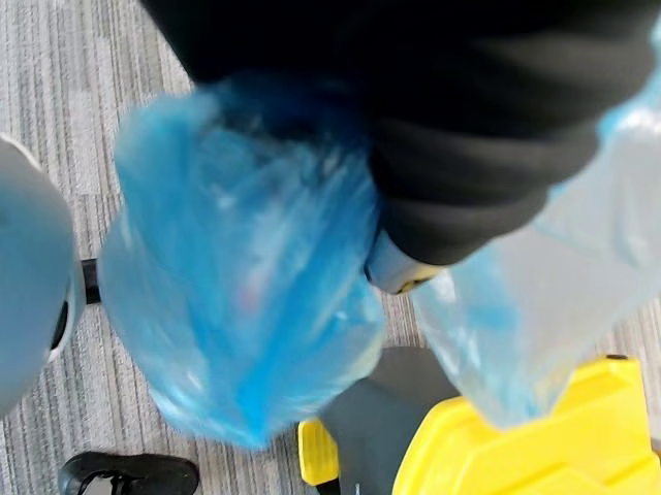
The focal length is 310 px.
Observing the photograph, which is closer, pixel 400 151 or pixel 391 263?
pixel 400 151

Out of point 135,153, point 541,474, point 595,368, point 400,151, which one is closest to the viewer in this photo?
point 400,151

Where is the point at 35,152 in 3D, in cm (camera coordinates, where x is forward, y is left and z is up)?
(48.0, 46.8, 16.1)

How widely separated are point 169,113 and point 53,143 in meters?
0.584

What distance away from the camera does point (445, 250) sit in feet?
0.252

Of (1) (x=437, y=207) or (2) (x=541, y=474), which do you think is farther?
(2) (x=541, y=474)

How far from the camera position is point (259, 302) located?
0.101m

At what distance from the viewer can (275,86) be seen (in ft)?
0.267

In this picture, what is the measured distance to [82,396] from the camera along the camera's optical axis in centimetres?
48.0

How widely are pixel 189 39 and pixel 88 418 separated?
61.8cm

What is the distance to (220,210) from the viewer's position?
93 mm

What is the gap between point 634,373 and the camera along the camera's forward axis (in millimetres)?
329

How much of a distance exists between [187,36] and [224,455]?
63.8 cm

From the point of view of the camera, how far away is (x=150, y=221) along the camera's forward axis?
92 mm

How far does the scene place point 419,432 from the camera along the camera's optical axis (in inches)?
9.98

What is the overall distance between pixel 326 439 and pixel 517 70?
627 millimetres

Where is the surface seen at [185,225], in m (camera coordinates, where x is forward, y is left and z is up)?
(0.093, 0.045, 0.009)

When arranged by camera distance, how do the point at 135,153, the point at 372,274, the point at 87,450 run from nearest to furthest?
the point at 135,153, the point at 372,274, the point at 87,450

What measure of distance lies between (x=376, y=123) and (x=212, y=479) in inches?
25.96

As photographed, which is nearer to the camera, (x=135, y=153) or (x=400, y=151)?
(x=400, y=151)

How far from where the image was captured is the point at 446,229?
0.223ft

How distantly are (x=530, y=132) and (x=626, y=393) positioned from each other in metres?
0.390

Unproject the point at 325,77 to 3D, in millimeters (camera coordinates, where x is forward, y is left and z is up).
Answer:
(75, 3, 43)
